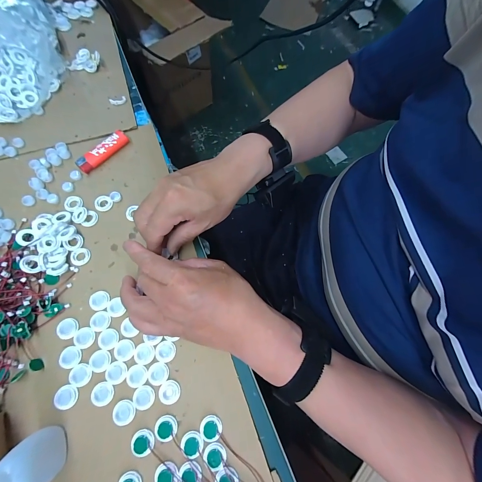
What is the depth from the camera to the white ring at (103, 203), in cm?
33.5
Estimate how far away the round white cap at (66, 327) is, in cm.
28.1
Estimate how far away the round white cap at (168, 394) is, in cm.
26.5
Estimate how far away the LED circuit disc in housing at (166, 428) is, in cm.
25.2
